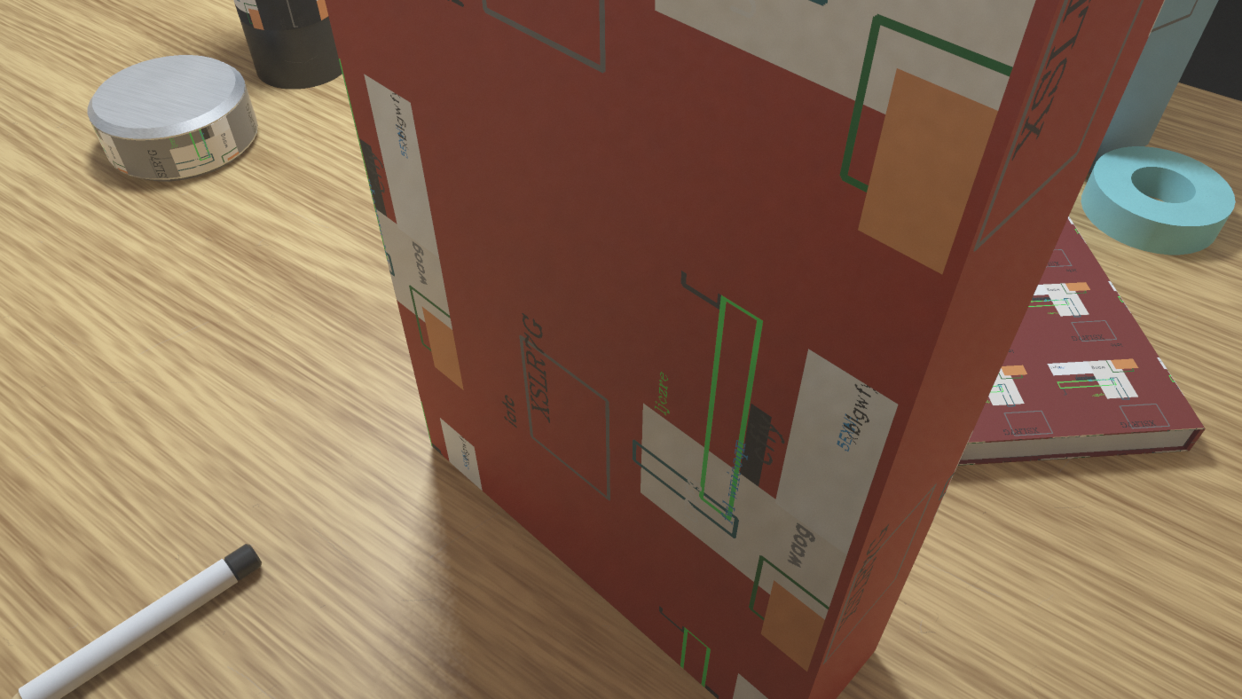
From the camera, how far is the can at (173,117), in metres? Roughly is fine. 0.51 m
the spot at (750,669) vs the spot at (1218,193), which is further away The spot at (1218,193)
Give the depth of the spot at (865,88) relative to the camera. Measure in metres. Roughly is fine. 0.15 m
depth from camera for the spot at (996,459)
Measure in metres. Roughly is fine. 0.40 m
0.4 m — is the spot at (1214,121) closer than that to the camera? No
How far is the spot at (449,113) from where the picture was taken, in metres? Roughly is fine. 0.24 m
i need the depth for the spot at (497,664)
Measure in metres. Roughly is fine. 0.33 m
